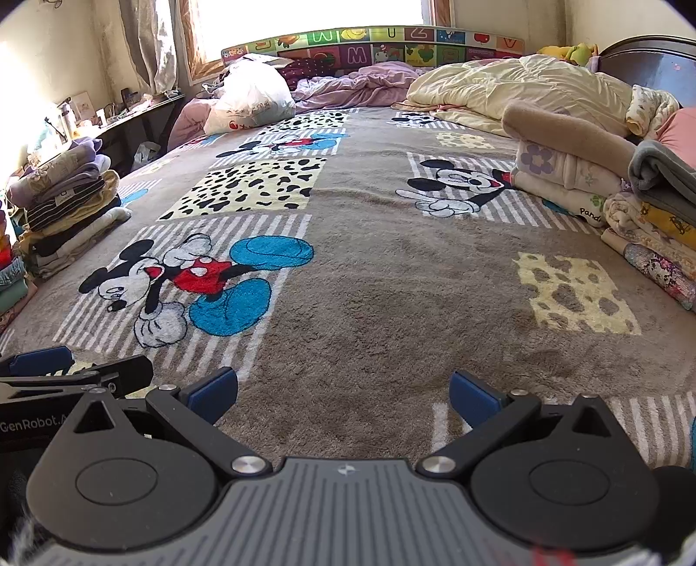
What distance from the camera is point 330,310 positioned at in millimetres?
320

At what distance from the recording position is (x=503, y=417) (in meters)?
0.07

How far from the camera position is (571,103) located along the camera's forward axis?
62.5 centimetres

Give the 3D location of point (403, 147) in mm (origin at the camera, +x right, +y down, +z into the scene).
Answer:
(140, -338, 687)

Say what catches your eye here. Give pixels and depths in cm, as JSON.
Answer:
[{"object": "white bag", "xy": [250, 98], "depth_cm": 103.1}]

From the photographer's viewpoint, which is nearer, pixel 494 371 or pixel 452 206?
pixel 494 371

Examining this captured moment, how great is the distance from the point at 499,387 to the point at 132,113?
1990mm

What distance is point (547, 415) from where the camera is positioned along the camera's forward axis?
73mm

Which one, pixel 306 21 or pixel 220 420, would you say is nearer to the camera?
pixel 220 420

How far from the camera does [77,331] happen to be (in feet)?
1.07

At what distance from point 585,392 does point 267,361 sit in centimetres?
28.4

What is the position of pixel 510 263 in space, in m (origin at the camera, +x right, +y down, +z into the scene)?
(0.199, -0.037, 0.349)

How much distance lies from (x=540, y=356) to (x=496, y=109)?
0.84 metres

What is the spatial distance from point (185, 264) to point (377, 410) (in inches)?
12.73

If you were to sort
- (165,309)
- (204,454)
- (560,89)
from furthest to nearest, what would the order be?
(560,89) > (165,309) > (204,454)

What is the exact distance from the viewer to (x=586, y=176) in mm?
368

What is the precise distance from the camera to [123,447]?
2.05 inches

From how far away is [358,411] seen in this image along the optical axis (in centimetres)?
23.6
